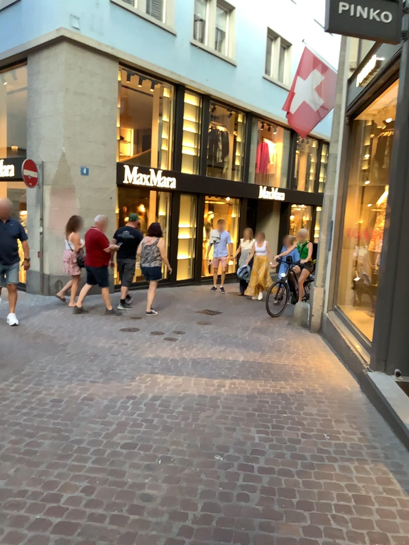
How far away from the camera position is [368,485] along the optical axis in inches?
98.9

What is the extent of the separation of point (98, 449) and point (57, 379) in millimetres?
1434

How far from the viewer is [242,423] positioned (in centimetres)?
329

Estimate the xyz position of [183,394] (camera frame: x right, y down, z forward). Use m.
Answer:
(-0.17, 1.08, 3.87)

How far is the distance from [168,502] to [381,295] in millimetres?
2712

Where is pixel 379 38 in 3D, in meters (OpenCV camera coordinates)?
(1.45, -1.89, 3.77)

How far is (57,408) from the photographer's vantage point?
3.40 m

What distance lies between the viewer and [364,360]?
455 cm

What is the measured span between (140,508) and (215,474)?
1.65 feet

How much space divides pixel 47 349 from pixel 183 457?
2.74 meters

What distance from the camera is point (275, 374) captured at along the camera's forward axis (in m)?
4.53

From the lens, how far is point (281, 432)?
3166mm

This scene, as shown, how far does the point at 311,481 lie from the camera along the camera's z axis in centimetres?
252

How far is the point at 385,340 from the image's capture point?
13.2 ft

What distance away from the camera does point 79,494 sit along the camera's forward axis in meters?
2.31

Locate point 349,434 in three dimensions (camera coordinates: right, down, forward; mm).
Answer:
(1014, 1169, 3176)
